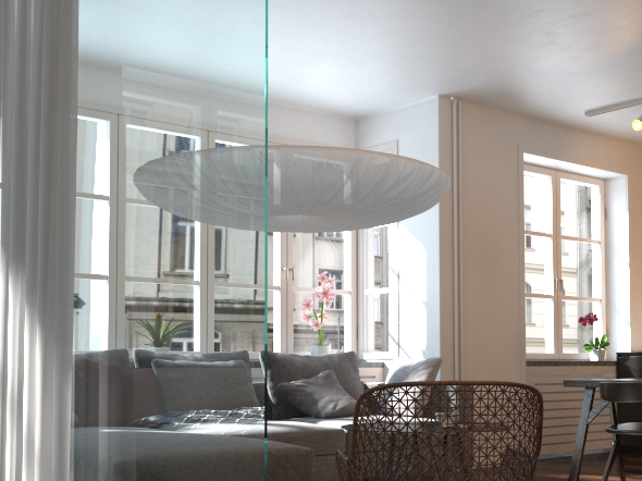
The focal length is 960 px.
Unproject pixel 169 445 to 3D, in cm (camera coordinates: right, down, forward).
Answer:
(-47, 64, 300)

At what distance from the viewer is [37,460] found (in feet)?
11.5

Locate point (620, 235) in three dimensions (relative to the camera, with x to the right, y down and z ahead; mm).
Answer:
(2718, -49, 8597)

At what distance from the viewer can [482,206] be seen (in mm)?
7403

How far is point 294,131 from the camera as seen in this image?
24.9 feet

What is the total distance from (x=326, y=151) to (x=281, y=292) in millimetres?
3538

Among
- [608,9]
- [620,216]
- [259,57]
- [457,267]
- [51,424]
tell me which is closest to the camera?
[259,57]

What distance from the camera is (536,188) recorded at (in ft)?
176

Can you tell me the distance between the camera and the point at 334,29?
19.4 feet

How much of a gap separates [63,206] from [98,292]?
1.07 feet

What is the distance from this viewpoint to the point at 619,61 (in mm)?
6390

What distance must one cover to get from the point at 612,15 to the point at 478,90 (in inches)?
64.2

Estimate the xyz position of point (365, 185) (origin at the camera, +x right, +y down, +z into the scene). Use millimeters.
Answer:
(185, -227, 4040)

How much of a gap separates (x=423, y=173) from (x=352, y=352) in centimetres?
304

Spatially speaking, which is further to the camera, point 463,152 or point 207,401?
point 463,152

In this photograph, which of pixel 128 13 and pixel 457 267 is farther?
pixel 457 267

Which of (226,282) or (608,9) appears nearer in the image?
(226,282)

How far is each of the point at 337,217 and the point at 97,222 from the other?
1.25 meters

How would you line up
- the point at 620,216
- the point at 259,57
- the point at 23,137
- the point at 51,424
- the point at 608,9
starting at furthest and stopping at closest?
the point at 620,216 > the point at 608,9 > the point at 23,137 > the point at 51,424 > the point at 259,57

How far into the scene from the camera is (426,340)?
23.3 ft

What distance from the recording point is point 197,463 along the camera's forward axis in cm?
286

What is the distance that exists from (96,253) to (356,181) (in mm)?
1107

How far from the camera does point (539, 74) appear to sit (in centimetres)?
670
